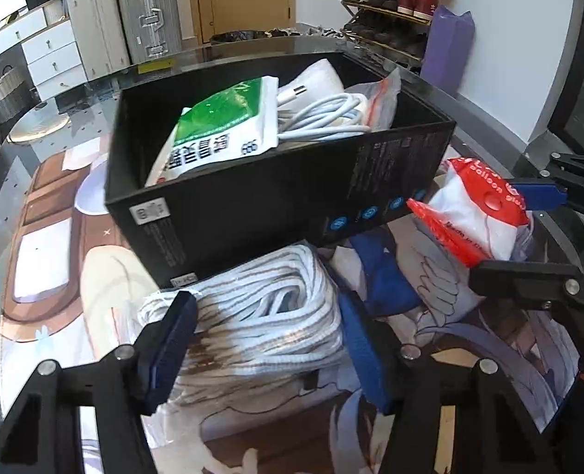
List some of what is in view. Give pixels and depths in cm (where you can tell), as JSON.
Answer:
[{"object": "white cable", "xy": [326, 110]}, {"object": "black box", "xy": [247, 216], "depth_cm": 11.6}, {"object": "green-and-white pouch", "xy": [224, 124], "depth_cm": 13.0}]

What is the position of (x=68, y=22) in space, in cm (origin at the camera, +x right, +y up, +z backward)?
(-124.1, 120.9, -85.6)

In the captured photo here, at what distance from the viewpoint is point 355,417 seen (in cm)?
11.0

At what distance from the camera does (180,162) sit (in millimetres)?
136

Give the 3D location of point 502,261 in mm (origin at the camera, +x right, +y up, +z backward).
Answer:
(88, -11, -94)

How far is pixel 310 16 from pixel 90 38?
1768 mm

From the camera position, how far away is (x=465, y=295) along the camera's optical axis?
0.150m

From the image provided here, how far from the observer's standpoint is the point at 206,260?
0.127 metres

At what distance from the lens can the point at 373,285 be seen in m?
0.153

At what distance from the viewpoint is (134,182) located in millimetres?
129

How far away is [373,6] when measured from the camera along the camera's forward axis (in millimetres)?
1155

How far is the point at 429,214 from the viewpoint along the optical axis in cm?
10.8

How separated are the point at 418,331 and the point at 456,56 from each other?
4.863ft

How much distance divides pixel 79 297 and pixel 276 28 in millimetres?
2699

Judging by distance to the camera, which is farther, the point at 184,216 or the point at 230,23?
the point at 230,23

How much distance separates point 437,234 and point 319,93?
104 millimetres

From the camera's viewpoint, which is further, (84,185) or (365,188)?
(84,185)

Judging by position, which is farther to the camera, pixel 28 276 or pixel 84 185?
pixel 84 185
